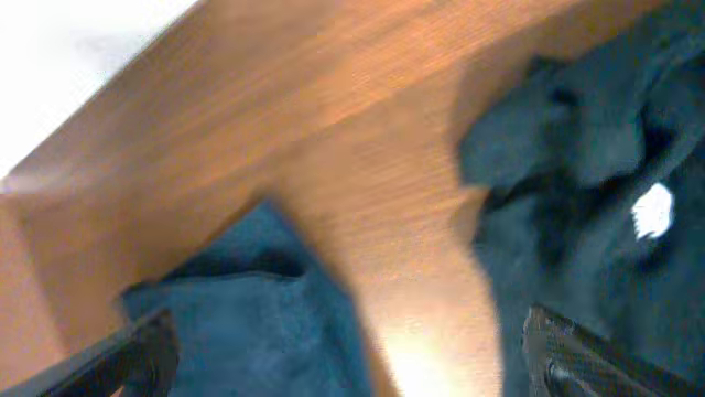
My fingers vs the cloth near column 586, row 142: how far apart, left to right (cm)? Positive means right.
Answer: 12.6
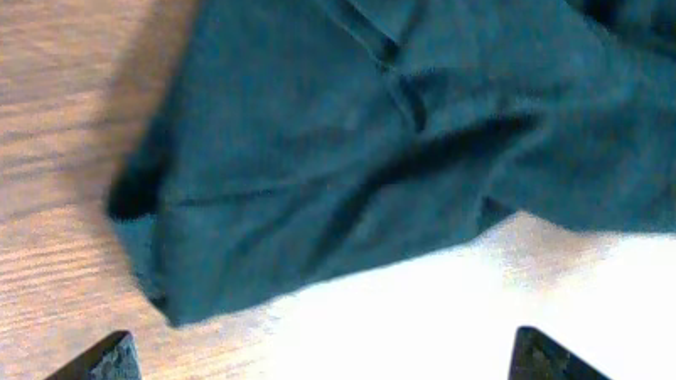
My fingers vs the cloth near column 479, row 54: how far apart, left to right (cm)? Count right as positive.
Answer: 5.4
